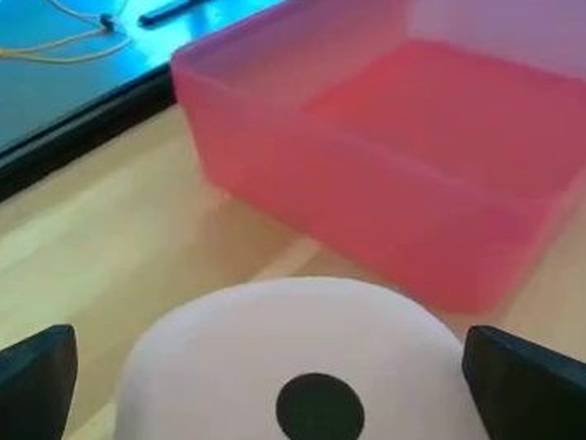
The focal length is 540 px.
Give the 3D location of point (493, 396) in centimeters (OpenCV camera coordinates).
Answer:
(3.5, 3.2, 10.0)

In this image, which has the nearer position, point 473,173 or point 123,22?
point 473,173

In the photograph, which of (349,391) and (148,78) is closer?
(349,391)

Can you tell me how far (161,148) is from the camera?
0.316 metres

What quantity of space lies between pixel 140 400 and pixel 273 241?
16.4 centimetres

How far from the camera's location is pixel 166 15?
2.371m

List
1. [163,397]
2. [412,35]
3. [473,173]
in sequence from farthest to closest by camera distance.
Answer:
[412,35], [473,173], [163,397]

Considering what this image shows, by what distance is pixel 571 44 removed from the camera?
0.374m

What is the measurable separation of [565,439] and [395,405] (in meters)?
0.026

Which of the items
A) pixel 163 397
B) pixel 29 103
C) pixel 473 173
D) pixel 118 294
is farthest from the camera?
pixel 29 103

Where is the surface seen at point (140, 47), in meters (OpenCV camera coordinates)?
(-0.621, -0.695, 2.143)

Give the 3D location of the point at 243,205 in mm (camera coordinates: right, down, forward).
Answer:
(-27, -7, 277)

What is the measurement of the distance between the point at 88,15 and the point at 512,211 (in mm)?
2578

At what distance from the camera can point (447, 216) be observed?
0.197m

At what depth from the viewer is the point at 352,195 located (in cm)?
22.2

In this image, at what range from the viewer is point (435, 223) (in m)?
0.202

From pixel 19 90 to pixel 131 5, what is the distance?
0.762 meters

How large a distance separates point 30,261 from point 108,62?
2.022 meters

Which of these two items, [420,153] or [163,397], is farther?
[420,153]

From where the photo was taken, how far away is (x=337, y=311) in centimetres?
11.4

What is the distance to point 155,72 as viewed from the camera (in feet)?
1.143

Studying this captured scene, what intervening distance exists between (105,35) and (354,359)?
241.6 cm

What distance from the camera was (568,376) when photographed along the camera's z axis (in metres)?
0.085
